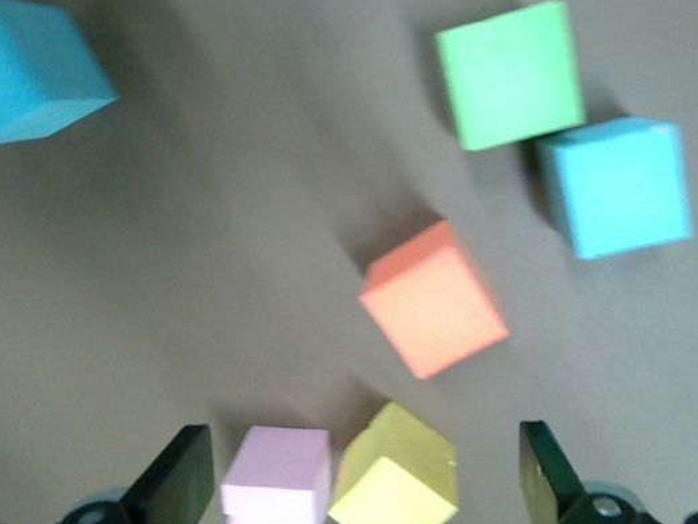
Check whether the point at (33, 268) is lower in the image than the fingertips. no
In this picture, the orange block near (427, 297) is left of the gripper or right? right
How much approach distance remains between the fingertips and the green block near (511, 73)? approximately 11.0 cm
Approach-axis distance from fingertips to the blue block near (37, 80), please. approximately 12.6 cm
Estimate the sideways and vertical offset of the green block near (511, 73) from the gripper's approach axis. 6.6 cm right, 13.0 cm up
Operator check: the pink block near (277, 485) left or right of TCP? left
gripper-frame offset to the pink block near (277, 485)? 6.6 cm left, 11.5 cm down, 15.4 cm forward
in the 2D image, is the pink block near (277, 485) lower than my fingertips yes
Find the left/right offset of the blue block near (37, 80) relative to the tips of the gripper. 18.0 cm left
